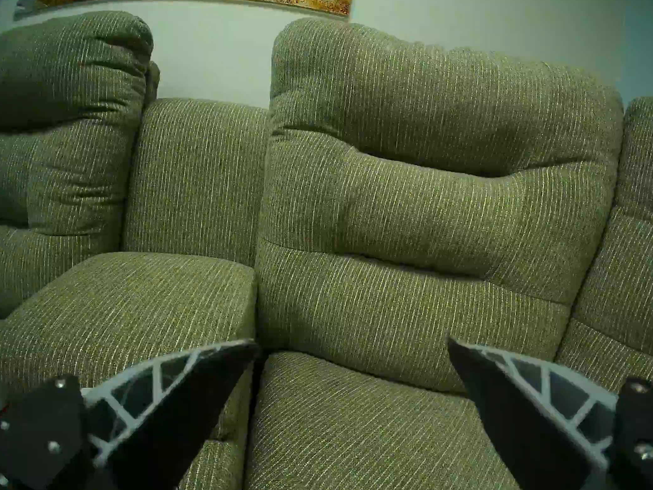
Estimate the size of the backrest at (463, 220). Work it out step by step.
Real size ~ 62.3 cm
Edge pixels: (265, 180), (596, 247)
Size in the image = sqrt((596 - 265)**2 + (247 - 180)**2) = 338 px
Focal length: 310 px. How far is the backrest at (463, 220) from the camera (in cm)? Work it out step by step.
Distance = focal length * real size / size in the image = 310 * 62.3 / 338 = 57.1 cm
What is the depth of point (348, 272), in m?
0.584
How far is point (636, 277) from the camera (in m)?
0.423
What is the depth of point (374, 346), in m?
0.543
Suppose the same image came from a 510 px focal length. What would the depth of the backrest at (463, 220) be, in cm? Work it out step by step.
Distance = focal length * real size / size in the image = 510 * 62.3 / 338 = 94.0 cm
